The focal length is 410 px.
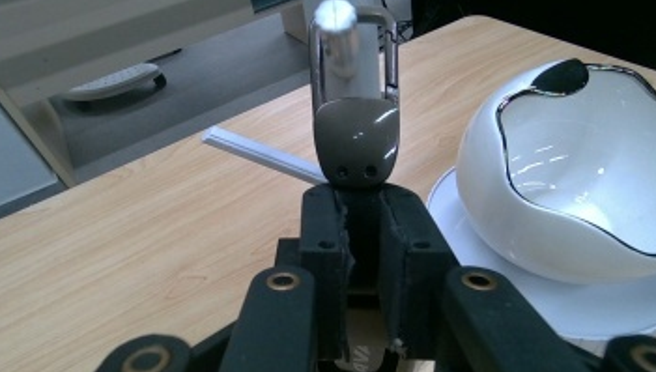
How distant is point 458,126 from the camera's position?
1.295ft

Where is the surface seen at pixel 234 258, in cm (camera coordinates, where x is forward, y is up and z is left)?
(30.8, -5.6, 7.2)

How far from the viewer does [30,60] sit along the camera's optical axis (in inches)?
44.28

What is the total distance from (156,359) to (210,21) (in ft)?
4.841

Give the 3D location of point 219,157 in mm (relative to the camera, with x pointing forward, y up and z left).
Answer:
(402, 28, 108)

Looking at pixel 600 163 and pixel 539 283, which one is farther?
pixel 600 163

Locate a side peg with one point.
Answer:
(337, 15)

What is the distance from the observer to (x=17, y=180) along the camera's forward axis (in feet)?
4.071

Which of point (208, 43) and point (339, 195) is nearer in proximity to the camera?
point (339, 195)

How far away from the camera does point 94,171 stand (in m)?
1.431

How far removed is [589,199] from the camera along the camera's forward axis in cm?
28.2

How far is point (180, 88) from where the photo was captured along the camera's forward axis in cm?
179.3

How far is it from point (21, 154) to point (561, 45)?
55.75 inches

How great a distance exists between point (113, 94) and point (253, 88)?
1.984 ft

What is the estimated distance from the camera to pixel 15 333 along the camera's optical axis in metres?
0.281

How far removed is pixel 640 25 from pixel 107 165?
156.3 centimetres

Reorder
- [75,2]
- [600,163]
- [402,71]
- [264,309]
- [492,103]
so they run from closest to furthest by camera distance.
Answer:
[264,309]
[492,103]
[600,163]
[402,71]
[75,2]

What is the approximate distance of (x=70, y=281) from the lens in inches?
12.21

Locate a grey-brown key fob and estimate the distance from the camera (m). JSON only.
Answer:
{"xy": [354, 143], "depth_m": 0.103}
